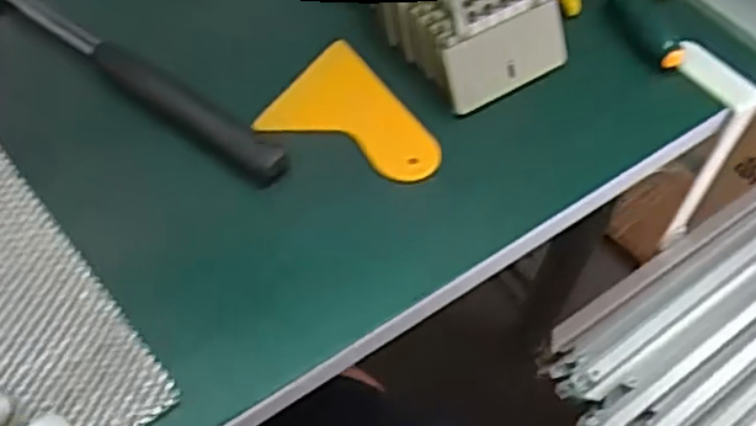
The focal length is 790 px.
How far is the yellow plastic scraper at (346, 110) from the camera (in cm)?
45.7
